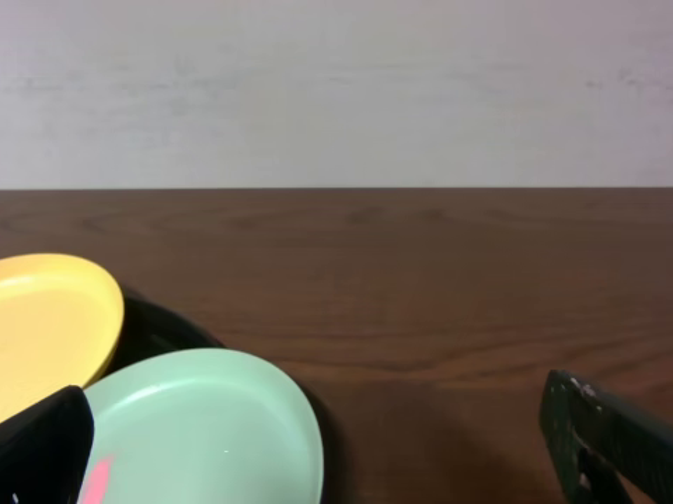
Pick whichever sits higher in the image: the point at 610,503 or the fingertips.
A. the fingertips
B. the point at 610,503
A
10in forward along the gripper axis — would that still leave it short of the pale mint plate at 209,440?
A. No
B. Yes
A
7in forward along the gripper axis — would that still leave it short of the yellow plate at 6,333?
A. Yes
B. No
A
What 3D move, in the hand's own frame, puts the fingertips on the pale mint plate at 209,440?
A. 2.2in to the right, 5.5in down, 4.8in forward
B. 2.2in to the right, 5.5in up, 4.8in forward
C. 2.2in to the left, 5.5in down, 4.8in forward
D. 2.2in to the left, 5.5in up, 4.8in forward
C
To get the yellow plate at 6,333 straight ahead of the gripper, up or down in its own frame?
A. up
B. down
B
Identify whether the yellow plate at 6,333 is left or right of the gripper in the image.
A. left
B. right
A
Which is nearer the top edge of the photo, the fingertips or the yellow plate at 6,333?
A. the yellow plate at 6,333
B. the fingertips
A
